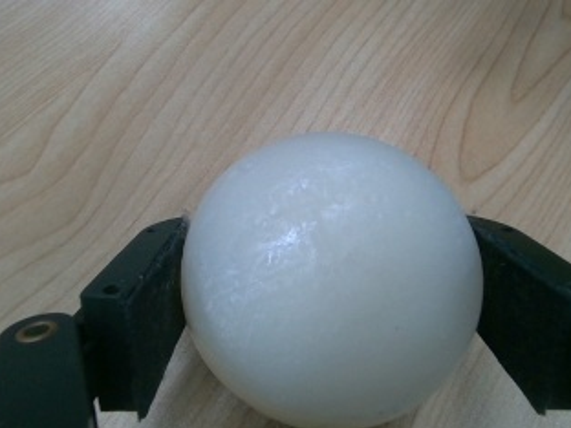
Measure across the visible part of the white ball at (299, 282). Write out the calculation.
True size ≈ 5.9 cm
Endpoints: (183, 282), (482, 282)
Size in pixels = 482 - 183 = 299 px
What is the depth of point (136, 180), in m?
0.127
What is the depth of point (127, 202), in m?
0.125
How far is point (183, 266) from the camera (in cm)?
8.1
